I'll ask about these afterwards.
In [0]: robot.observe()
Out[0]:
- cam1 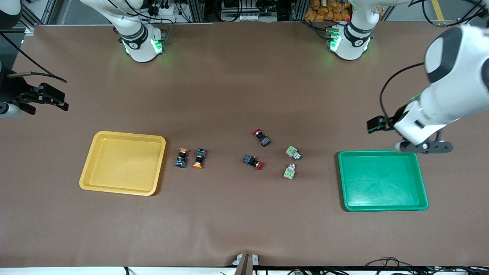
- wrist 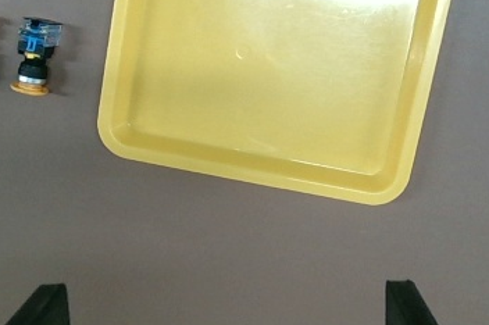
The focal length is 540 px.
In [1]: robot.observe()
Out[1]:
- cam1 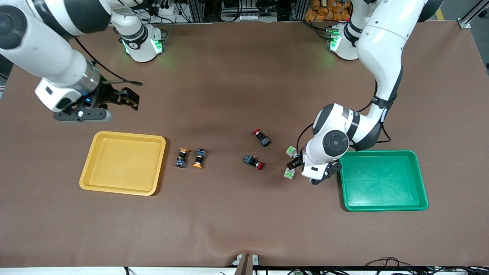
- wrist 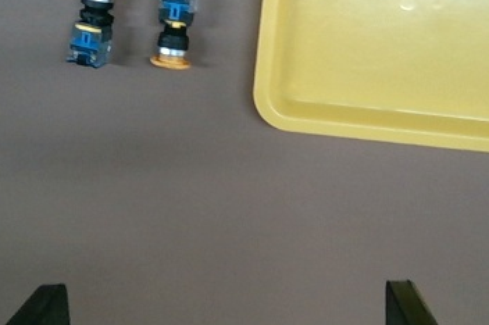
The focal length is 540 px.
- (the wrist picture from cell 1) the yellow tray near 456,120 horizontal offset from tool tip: 8 inches right.
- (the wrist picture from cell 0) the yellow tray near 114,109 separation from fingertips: 17 inches.
